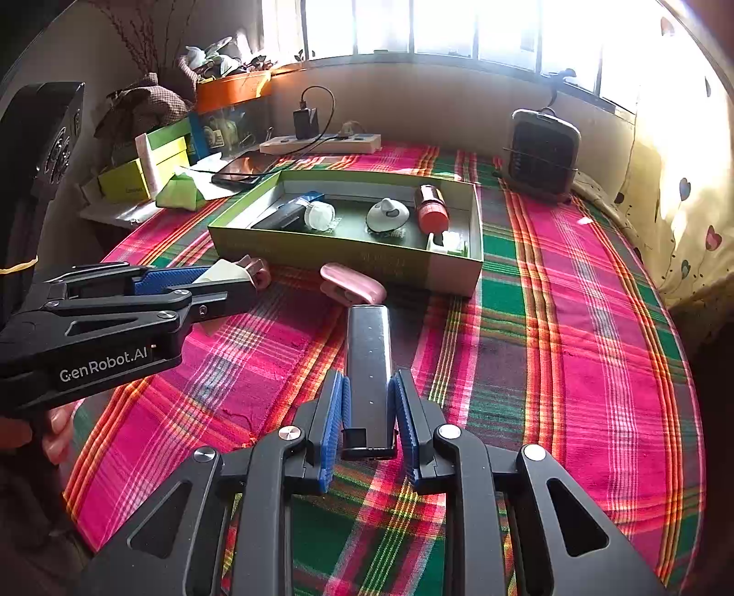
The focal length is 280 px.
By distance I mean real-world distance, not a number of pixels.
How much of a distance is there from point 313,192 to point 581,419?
12.98 inches

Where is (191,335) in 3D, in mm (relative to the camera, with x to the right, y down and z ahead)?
(-133, 21, 185)

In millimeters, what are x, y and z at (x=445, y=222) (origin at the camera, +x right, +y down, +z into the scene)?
(73, -78, 243)

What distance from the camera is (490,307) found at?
19.7 centimetres

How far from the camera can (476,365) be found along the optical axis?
6.46 inches

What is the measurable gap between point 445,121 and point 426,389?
0.584 metres

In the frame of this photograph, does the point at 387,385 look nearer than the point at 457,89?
Yes

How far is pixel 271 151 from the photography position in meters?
0.508

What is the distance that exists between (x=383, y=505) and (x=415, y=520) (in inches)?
0.69

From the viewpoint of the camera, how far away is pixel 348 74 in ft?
1.628

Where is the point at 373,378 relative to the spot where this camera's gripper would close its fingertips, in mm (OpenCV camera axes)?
(3, -6, -10)

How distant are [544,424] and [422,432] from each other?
4.33 inches

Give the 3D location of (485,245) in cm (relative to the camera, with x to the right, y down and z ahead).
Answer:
(11.7, -6.1, 25.4)

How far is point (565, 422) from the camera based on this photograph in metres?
0.129

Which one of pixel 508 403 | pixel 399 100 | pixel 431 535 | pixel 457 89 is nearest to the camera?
pixel 431 535

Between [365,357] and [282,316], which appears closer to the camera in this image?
[365,357]

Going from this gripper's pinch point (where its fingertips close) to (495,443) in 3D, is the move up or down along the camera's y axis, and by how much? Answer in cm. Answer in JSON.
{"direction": "down", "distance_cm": 3.7}

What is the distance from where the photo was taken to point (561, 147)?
0.277 metres

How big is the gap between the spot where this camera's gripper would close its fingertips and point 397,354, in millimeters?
48

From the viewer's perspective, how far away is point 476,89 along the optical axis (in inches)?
16.57

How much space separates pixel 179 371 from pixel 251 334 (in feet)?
0.201

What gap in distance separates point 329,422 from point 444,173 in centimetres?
40.7

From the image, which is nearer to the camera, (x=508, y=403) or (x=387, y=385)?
(x=387, y=385)

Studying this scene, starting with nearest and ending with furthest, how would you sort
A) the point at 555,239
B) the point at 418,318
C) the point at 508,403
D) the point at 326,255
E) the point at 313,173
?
the point at 508,403, the point at 418,318, the point at 326,255, the point at 555,239, the point at 313,173

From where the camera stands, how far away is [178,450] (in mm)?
124

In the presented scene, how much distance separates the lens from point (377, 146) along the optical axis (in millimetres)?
489

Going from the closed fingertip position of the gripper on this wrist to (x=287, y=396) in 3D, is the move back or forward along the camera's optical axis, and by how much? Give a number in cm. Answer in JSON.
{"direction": "forward", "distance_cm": 2.5}
